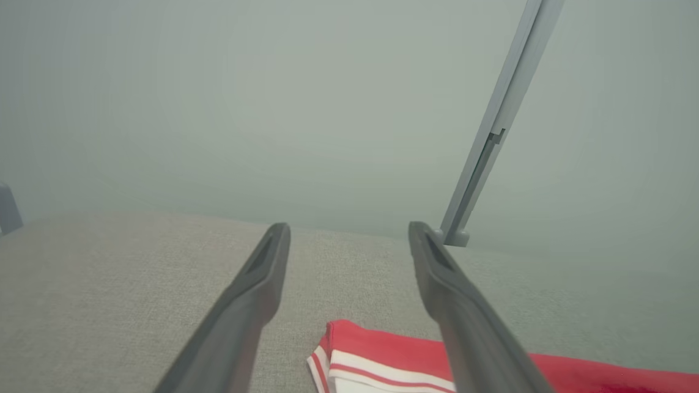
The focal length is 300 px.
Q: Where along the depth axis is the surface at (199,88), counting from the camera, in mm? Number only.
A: 552
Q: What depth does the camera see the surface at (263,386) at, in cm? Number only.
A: 20.2
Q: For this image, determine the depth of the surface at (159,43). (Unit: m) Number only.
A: 0.512
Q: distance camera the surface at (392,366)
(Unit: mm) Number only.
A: 216
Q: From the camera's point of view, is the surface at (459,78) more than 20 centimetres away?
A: yes
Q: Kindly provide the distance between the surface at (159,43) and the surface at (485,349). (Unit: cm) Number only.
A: 64.3
